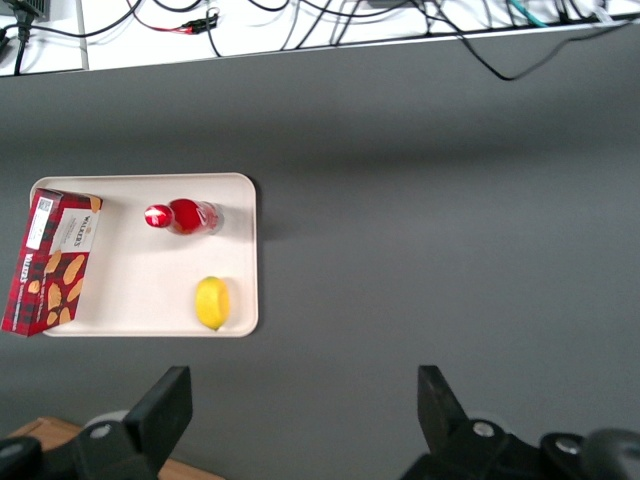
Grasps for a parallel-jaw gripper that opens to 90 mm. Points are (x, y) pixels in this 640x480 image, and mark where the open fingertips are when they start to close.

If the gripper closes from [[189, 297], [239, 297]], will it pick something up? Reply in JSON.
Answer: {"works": true}

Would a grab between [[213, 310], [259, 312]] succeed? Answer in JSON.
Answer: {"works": false, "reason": "finger_hits_object"}

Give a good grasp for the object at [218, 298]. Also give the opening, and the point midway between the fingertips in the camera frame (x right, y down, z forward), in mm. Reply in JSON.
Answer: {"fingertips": [[192, 301], [236, 304]], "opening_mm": 72, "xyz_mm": [-179, 102, 626]}

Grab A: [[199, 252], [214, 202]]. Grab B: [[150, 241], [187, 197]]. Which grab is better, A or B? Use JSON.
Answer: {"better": "B", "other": "misses"}

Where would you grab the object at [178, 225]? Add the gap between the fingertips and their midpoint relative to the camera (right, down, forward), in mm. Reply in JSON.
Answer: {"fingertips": [[164, 243], [176, 192]], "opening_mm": 67, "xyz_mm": [-194, -28, 483]}

